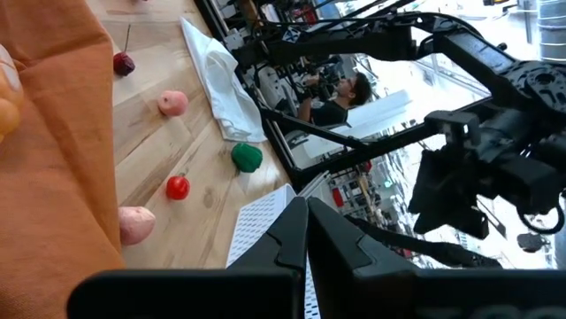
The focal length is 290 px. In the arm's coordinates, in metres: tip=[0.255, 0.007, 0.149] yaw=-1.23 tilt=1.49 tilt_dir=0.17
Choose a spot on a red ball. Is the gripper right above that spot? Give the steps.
Red ball: at (125, 66)
Where the gripper would land: (53, 305)
Offset right in the image ~ -0.083 m, after correcting for the viewing angle (in raw pixels, the point is right of the landing spot)
Offset up in the image ~ 0.214 m
Image right, in the arm's axes = (cos(yaw), sin(yaw)) = (cos(-1.23), sin(-1.23)) = (0.334, -0.942)
Image up, in the arm's axes = (-sin(yaw), cos(yaw)) = (0.942, 0.334)
Move = offset right * image right + offset up * image up = -0.083 * (0.334, -0.942) + 0.214 * (0.942, 0.334) = (0.174, 0.150) m
Target = tip + move = (0.255, 0.007) + (0.174, 0.150) = (0.429, 0.157) m
Length of the move = sqrt(0.174**2 + 0.150**2) = 0.230 m
Lined up (within 0.02 m)? 0.230 >= 0.02, so no
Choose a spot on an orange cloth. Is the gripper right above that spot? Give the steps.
Orange cloth: at (59, 233)
Where the gripper would land: (53, 305)
Offset right in the image ~ -0.022 m, after correcting for the viewing angle (in raw pixels, the point is right of the landing spot)
Offset up in the image ~ 0.028 m
Image right, in the arm's axes = (cos(yaw), sin(yaw)) = (cos(-1.23), sin(-1.23)) = (0.334, -0.942)
Image up, in the arm's axes = (-sin(yaw), cos(yaw)) = (0.942, 0.334)
Move = offset right * image right + offset up * image up = -0.022 * (0.334, -0.942) + 0.028 * (0.942, 0.334) = (0.019, 0.030) m
Target = tip + move = (0.255, 0.007) + (0.019, 0.030) = (0.274, 0.037) m
Length of the move = sqrt(0.019**2 + 0.030**2) = 0.036 m
Lined up (within 0.02 m)? 0.036 >= 0.02, so no
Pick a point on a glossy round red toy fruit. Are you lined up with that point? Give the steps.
Glossy round red toy fruit: at (178, 190)
Where the gripper would land: (53, 305)
Offset right in the image ~ 0.043 m
Offset up in the image ~ 0.159 m
Image right, in the arm's axes = (cos(yaw), sin(yaw)) = (cos(-1.23), sin(-1.23)) = (0.334, -0.942)
Image up, in the arm's axes = (-sin(yaw), cos(yaw)) = (0.942, 0.334)
Move = offset right * image right + offset up * image up = 0.043 * (0.334, -0.942) + 0.159 * (0.942, 0.334) = (0.164, 0.013) m
Target = tip + move = (0.255, 0.007) + (0.164, 0.013) = (0.419, 0.020) m
Length of the move = sqrt(0.164**2 + 0.013**2) = 0.165 m
Lined up (within 0.02 m)? 0.165 >= 0.02, so no
